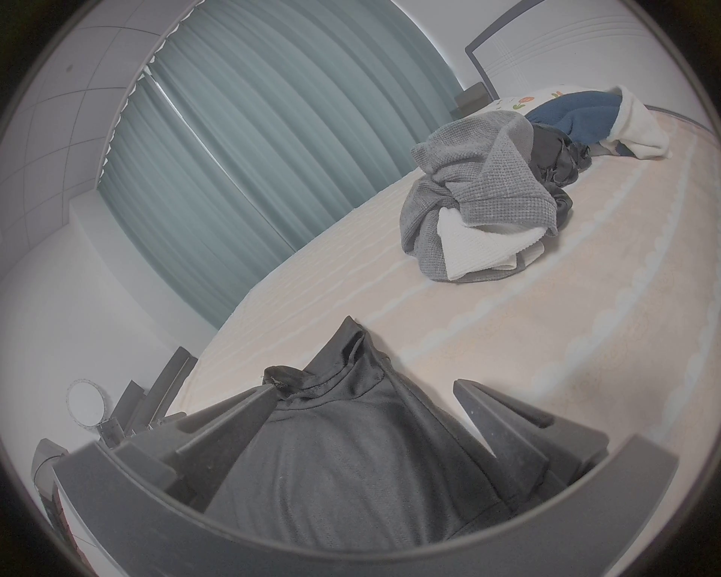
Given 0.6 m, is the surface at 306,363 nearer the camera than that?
Yes.
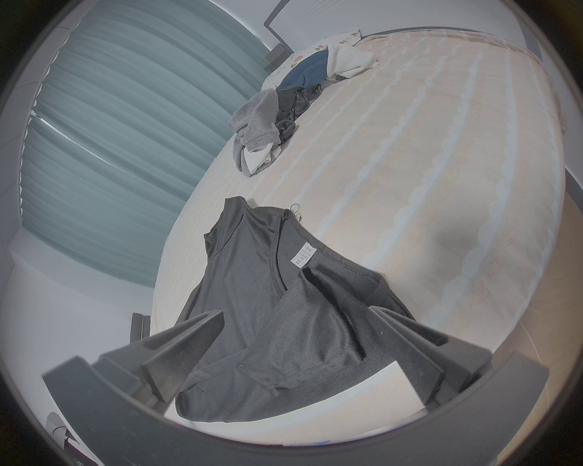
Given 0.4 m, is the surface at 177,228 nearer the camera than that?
No.
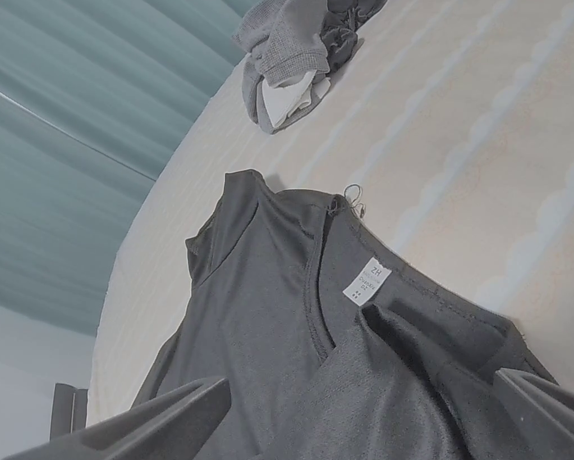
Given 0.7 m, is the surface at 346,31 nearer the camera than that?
Yes.
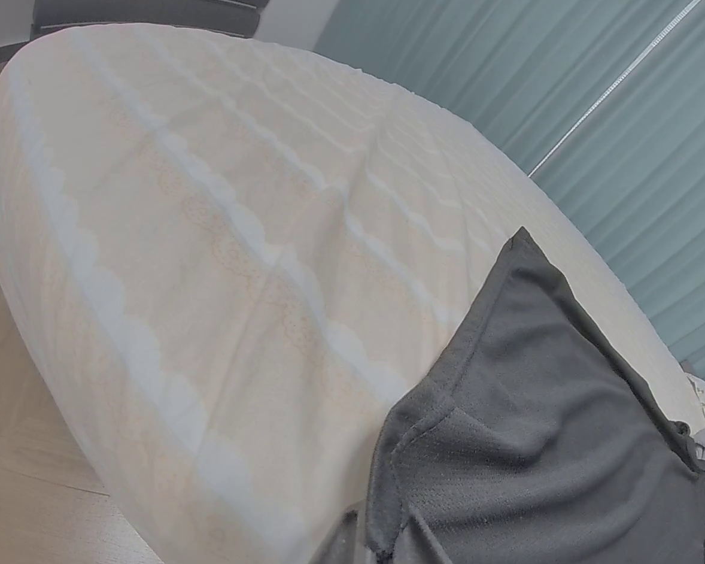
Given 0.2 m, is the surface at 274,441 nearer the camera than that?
Yes.
